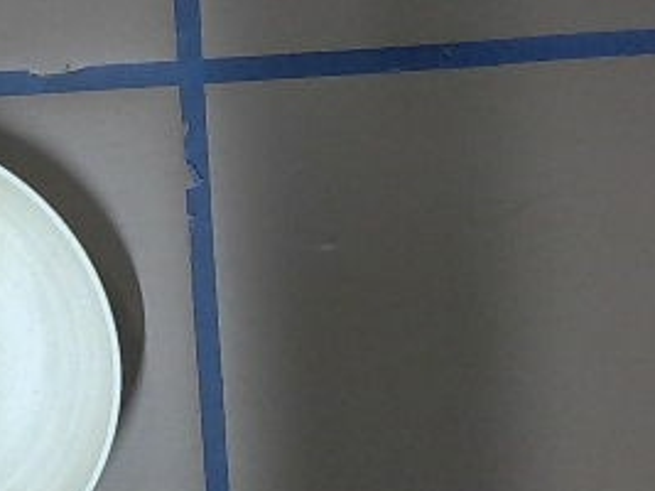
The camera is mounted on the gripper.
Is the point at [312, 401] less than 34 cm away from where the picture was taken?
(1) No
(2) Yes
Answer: 1
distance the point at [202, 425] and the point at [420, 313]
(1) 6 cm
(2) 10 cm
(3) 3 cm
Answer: 2
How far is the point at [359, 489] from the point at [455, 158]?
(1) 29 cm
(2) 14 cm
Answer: 2
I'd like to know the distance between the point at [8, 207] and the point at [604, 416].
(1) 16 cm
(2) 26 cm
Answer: 2
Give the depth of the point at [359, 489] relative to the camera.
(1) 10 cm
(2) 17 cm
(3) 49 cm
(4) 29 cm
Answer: 3
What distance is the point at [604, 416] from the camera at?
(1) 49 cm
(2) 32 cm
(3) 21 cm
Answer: 1
